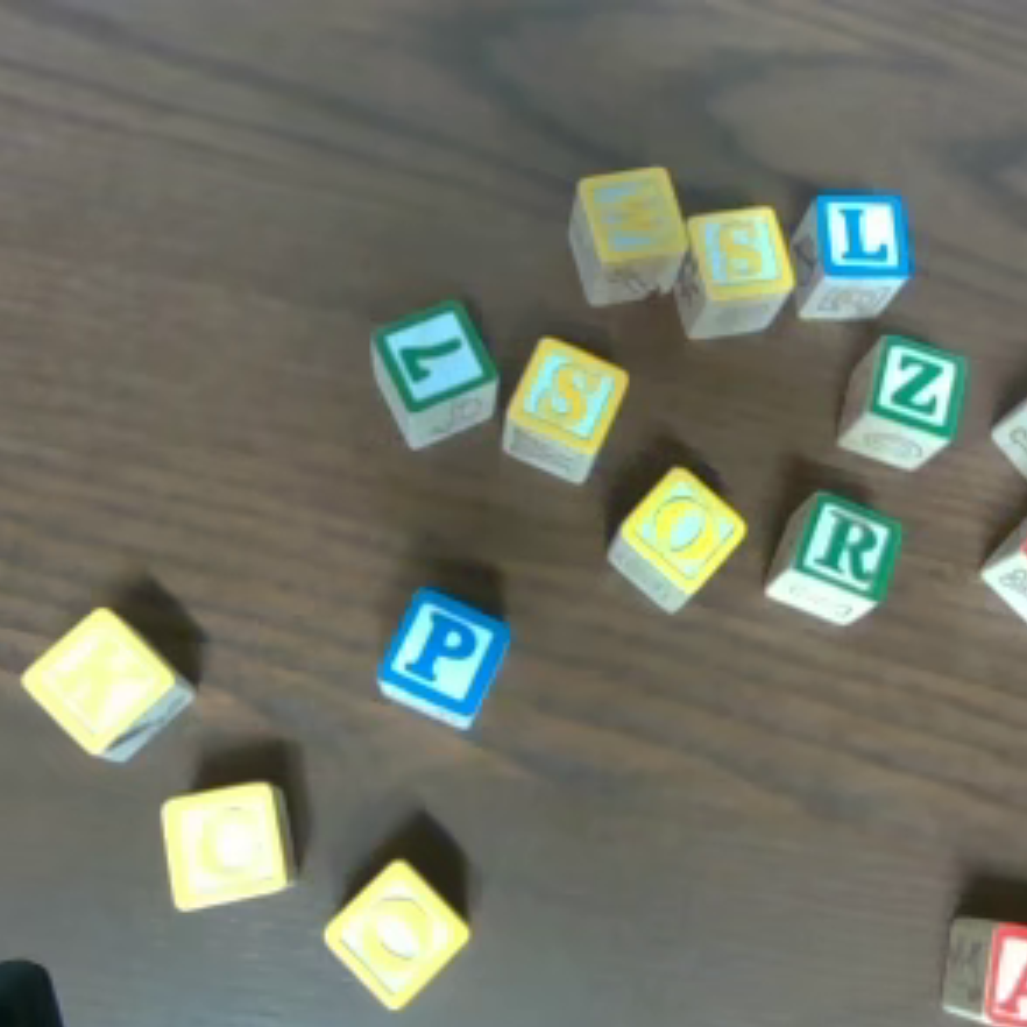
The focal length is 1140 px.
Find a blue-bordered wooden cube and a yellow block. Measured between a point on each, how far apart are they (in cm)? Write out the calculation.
Blue-bordered wooden cube: pixel (448, 644), depth ≈ 32.8 cm
Yellow block: pixel (396, 937), depth ≈ 31.1 cm
Offset in the image plane ≈ 8.1 cm
Depth offset = 32.8 - 31.1 = 1.7 cm
Straight-line distance = √(offset in the image plane² + depth offset²) = √(8.1² + 1.7²) = 8.3 cm
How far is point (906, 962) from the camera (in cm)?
35.9
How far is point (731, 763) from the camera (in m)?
0.36
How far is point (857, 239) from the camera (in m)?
0.37
